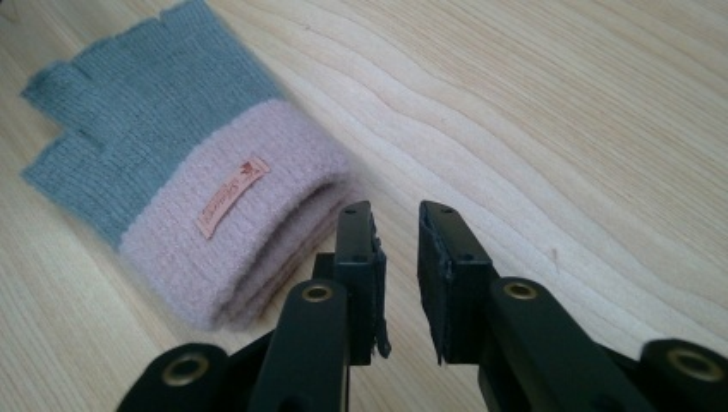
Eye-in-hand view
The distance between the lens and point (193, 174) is 13.9 cm.
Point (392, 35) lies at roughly 19.5 cm from the camera.
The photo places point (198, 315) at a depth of 12.3 cm.
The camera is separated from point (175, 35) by 19.8 cm.
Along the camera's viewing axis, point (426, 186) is 16.5 cm out.
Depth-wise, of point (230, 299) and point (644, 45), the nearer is point (230, 299).
